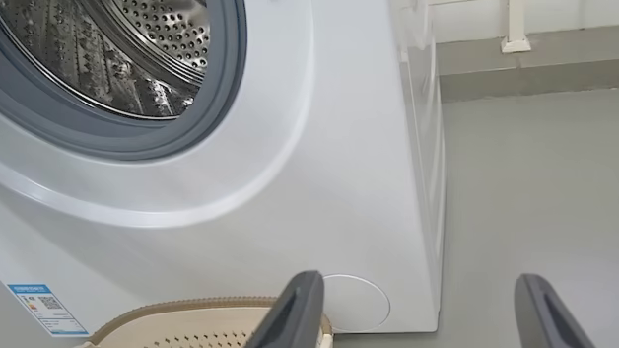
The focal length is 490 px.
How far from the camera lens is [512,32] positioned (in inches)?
42.44

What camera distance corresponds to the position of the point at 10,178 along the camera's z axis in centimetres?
58.2

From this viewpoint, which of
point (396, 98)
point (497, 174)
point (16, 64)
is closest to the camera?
point (396, 98)

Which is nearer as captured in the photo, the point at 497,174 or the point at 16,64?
the point at 16,64

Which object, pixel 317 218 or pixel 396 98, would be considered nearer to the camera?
pixel 396 98

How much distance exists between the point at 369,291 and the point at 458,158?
457 mm

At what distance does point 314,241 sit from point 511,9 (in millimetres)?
834

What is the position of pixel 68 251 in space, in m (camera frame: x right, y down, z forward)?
(-0.278, 0.093, 0.623)

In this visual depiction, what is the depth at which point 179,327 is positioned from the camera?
0.58 meters

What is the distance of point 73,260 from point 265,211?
10.51 inches

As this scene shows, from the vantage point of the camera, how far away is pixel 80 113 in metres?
0.57

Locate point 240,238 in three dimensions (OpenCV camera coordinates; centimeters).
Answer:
(-7.3, 7.0, 54.5)

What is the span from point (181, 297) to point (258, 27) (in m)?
0.36

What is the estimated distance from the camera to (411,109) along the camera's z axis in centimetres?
43.2

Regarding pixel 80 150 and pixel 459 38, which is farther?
pixel 459 38

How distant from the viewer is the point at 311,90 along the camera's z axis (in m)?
0.42

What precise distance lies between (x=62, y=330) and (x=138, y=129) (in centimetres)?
36.3

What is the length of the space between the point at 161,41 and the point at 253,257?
1.042 ft

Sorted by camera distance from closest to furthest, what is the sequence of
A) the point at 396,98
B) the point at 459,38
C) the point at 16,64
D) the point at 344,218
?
the point at 396,98 < the point at 344,218 < the point at 16,64 < the point at 459,38

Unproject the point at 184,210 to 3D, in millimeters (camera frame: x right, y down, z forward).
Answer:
(-132, 41, 559)

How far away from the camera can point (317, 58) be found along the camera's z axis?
40.9 cm

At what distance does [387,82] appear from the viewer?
15.83 inches

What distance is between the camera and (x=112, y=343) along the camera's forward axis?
560 mm
